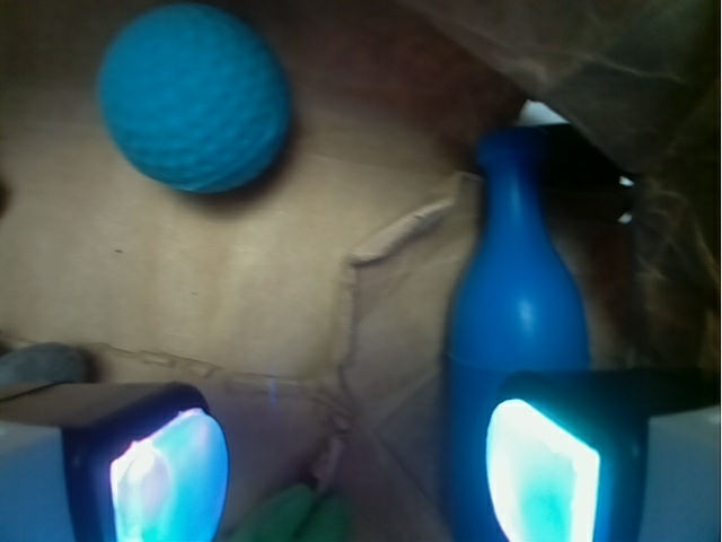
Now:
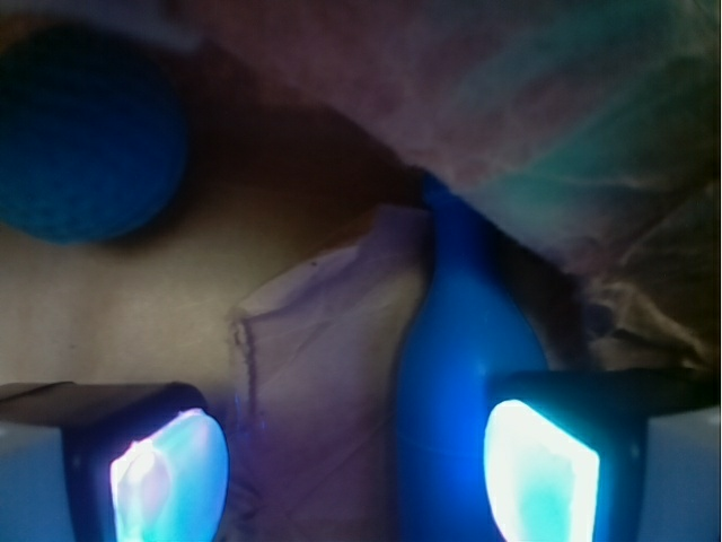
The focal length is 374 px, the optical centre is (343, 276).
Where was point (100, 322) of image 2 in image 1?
[219, 272]
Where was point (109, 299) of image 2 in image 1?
[226, 253]
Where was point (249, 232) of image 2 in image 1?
[341, 197]
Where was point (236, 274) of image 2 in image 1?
[331, 233]
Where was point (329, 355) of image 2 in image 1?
[410, 301]
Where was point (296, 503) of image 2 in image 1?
[382, 422]
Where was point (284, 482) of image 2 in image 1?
[374, 405]
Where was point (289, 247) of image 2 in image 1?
[374, 211]
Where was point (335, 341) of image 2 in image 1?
[414, 289]
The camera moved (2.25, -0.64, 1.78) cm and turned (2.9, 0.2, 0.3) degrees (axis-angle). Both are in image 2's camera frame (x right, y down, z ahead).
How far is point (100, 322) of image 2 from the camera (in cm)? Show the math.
In image 1: (219, 272)
Lens distortion: too large to triangulate
Estimated depth ≈ 8.5 cm
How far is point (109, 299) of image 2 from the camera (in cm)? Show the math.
In image 1: (226, 253)
Lens distortion: small
Corrected for the turn = (226, 253) rotated by (-2.9, -0.2, -0.3) degrees = (225, 273)
Shift in x = 225 − 109 = 116 px
Pixels from centre = 225 − 343 = -118 px
Depth = (focal length × move right − pixels from centre × move ahead) / shift = (374 × 2.25 − (-118) × 1.78) / 116 = (841.5 − (-210.04)) / 116 = 1051.54 / 116 = 9.1 cm
